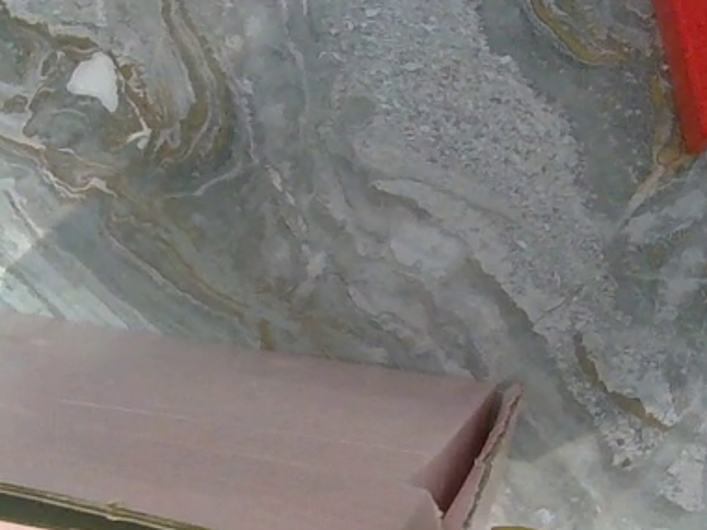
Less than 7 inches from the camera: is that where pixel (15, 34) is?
No
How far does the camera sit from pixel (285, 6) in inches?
9.8
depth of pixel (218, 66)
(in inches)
10.1
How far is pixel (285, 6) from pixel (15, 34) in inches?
4.1
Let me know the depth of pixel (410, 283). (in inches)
9.3
